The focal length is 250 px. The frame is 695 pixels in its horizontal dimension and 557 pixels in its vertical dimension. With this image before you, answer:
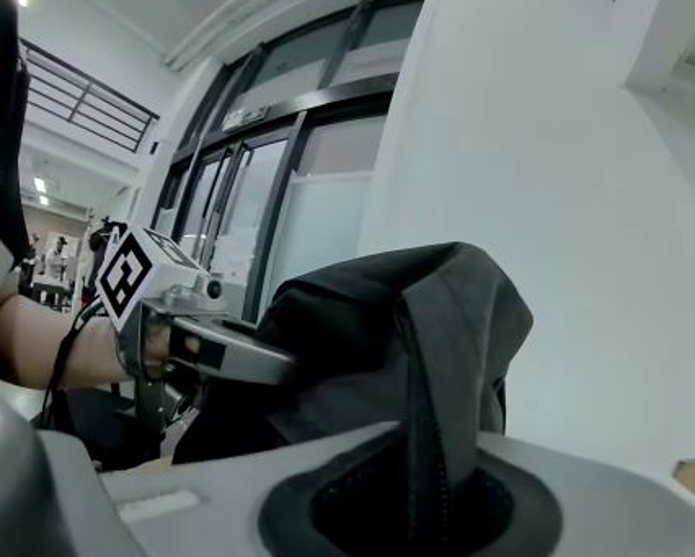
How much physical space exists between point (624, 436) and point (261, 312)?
2125 mm

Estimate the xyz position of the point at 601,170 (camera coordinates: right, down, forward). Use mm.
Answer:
(963, -473, 620)

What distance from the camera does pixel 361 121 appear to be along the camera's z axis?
69.43 inches

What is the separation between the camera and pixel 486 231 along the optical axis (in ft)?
2.713

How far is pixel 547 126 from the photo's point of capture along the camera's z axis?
2.497 feet

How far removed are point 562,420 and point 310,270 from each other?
1565 millimetres

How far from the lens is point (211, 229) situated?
2274 millimetres

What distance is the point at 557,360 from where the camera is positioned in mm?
611

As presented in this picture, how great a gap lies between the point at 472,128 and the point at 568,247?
67.6 centimetres

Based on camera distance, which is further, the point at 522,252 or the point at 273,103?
the point at 273,103

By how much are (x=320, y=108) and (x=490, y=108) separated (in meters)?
1.418

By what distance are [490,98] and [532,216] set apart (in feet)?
2.155

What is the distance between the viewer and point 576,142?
0.686 m

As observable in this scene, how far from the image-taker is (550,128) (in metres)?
0.753

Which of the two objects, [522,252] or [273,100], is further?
[273,100]

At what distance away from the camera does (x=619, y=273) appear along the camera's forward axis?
542mm

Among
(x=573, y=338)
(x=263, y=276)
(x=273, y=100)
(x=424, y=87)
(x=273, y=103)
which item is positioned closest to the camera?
(x=573, y=338)

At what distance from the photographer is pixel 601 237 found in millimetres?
597

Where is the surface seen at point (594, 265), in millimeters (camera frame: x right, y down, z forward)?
(855, -70, 597)

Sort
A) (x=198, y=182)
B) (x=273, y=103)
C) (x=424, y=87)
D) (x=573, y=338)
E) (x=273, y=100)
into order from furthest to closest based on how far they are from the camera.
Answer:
(x=198, y=182) → (x=273, y=100) → (x=273, y=103) → (x=424, y=87) → (x=573, y=338)

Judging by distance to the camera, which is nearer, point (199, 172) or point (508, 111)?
point (508, 111)

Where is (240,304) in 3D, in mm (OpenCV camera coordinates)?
(-829, 189, 1911)

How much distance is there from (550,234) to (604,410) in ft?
2.239
